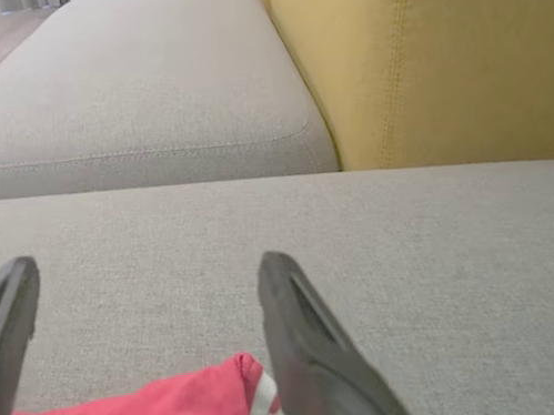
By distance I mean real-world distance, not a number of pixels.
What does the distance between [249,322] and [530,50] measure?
0.403 metres

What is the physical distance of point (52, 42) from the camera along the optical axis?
39.32 inches

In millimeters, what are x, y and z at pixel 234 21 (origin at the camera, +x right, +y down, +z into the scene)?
(-82, -352, 1058)

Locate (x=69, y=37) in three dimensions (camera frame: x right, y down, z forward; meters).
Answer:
(-0.399, -0.335, 1.015)

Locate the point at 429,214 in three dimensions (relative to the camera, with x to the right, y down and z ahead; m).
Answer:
(0.103, 0.006, 0.418)

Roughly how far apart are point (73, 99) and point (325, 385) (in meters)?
0.706

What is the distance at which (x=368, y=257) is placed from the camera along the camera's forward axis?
1.198 feet

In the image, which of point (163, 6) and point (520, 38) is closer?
point (520, 38)

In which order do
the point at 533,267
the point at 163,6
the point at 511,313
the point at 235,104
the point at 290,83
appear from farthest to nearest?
the point at 163,6, the point at 290,83, the point at 235,104, the point at 533,267, the point at 511,313

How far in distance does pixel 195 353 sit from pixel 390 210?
0.648 ft

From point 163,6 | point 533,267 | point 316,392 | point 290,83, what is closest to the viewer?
point 316,392

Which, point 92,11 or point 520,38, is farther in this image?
point 92,11

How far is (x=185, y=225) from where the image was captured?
404 mm

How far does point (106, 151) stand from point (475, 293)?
443 millimetres

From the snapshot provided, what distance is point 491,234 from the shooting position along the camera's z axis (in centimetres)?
39.3

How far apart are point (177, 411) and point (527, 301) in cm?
20.8

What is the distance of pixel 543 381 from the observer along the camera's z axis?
285 millimetres

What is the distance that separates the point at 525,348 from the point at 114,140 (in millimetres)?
488

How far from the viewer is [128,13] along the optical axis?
114.8 cm

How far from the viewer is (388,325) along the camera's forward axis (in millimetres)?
312

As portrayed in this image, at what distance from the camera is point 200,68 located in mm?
801

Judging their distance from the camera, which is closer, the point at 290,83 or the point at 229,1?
the point at 290,83

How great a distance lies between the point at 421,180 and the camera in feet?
1.564
